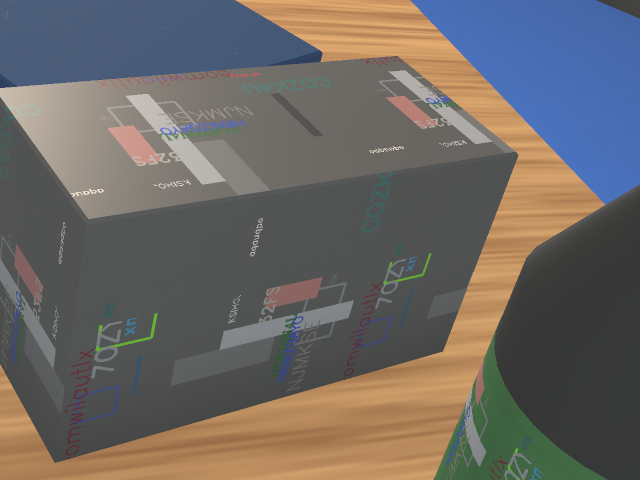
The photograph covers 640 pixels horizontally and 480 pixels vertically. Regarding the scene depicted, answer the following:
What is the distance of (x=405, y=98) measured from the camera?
32.7 cm

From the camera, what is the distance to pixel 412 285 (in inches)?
12.78

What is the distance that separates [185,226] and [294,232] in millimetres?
34

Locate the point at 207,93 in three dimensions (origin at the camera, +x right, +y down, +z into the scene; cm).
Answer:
(-3.1, -4.0, 30.1)

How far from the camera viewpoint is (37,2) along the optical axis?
388mm

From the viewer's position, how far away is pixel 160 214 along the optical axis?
251 millimetres

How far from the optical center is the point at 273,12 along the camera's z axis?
554 millimetres

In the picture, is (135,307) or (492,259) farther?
(492,259)

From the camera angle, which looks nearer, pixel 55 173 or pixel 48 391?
pixel 55 173

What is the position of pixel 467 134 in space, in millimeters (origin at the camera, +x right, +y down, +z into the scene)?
(43, -31, 317)

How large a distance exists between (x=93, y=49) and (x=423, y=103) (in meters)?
0.118

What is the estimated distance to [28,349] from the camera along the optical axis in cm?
28.5

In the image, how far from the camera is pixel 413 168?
11.54 inches

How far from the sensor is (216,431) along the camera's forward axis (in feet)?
1.003

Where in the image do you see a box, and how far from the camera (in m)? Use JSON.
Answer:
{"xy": [230, 238], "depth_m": 0.268}

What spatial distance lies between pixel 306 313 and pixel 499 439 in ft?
0.350

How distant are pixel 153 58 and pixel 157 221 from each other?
0.448 ft

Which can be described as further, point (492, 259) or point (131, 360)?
point (492, 259)
